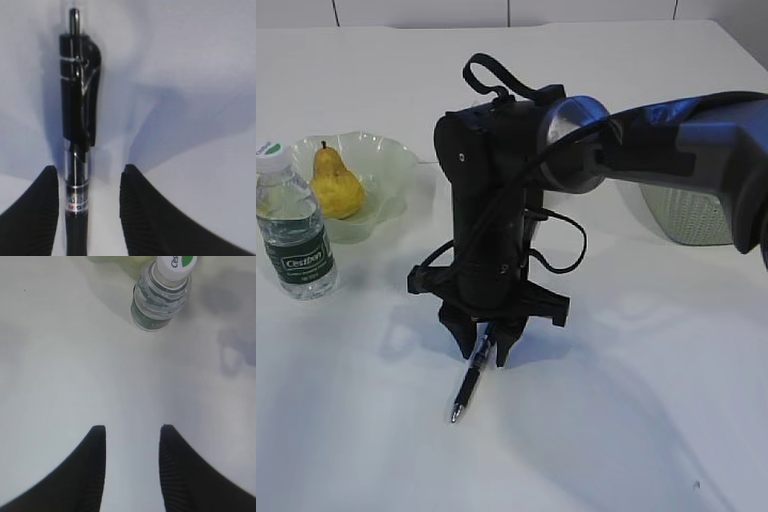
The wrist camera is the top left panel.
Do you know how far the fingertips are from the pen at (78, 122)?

Around 26 millimeters

